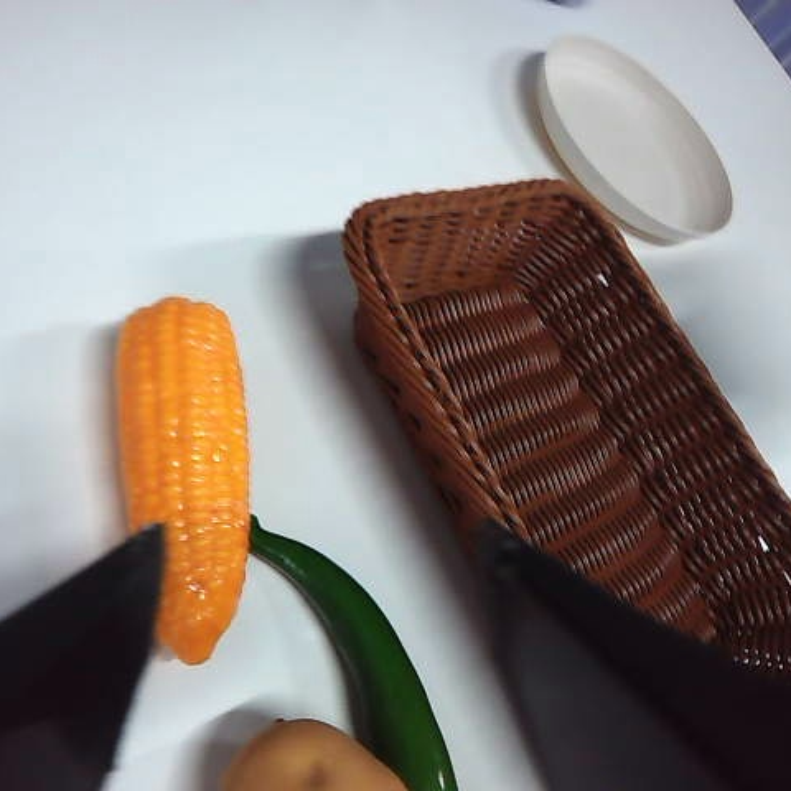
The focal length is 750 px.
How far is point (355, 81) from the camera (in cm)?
49.7
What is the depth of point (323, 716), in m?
0.292
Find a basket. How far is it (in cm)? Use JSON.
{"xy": [590, 414], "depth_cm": 41.5}
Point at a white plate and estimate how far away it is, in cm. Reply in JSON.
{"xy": [631, 139], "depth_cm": 64.0}
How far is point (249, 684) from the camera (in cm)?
28.5
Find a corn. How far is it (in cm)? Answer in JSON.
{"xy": [182, 470], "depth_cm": 25.3}
